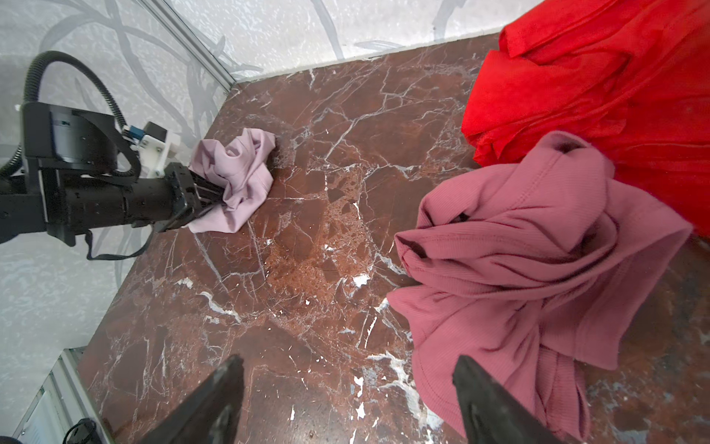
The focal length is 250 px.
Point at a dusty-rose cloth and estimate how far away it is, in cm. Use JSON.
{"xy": [230, 165], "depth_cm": 43.0}
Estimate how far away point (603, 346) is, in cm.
15.7
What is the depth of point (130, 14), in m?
0.55
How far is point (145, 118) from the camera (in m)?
0.60
